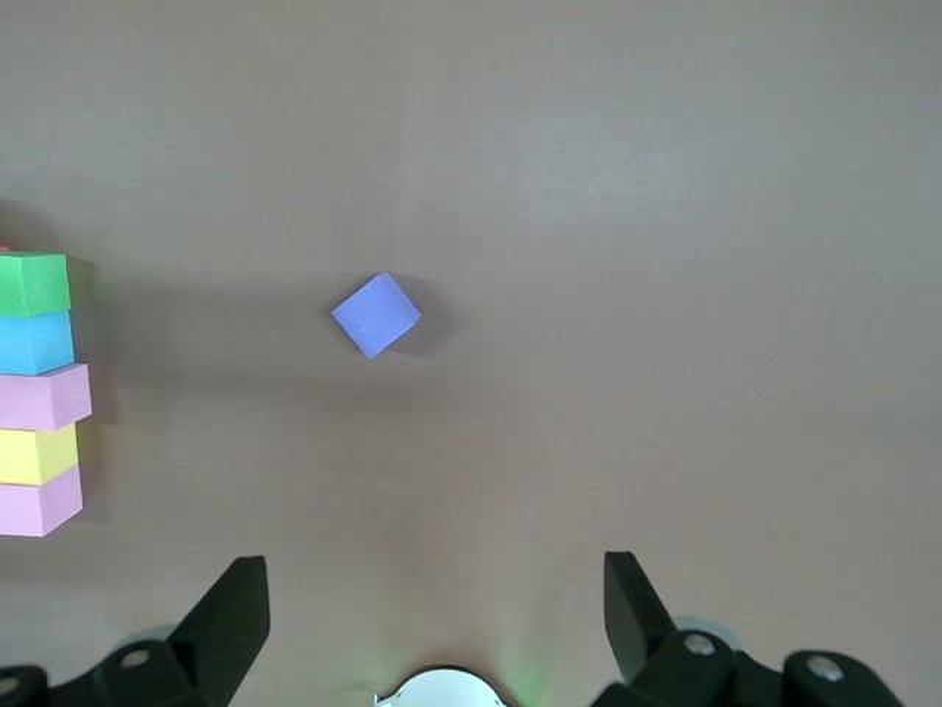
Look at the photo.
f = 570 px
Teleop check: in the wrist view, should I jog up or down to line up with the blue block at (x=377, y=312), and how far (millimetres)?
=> 55 up
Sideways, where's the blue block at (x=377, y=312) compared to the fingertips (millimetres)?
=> 81 left
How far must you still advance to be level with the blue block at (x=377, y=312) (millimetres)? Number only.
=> 406
